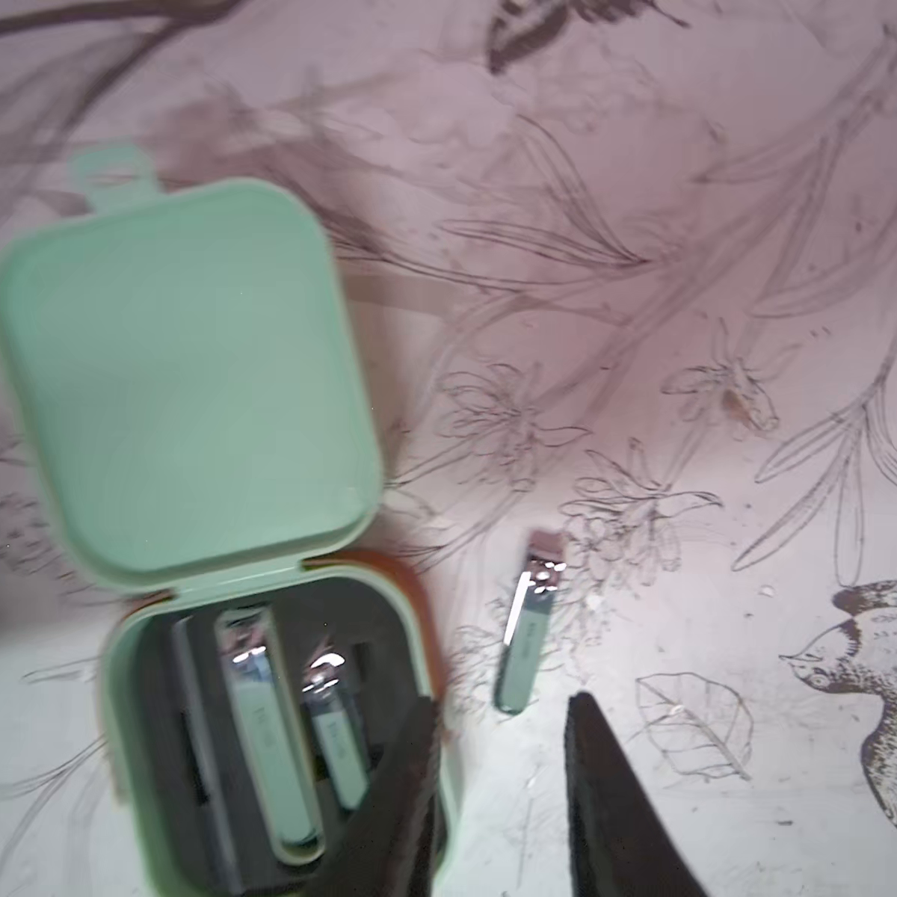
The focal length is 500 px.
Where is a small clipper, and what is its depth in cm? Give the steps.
Location: (537, 584)
Edges: (504, 712), (552, 534)
Size in the image = sqrt((552 - 504)^2 + (712 - 534)^2) = 184 px
Real size ≈ 6.0 cm
Depth = focal length * real size / size in the image = 500 * 6.0 / 184 = 16.3 cm
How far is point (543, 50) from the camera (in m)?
0.169
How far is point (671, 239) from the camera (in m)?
0.170
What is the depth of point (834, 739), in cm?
17.5
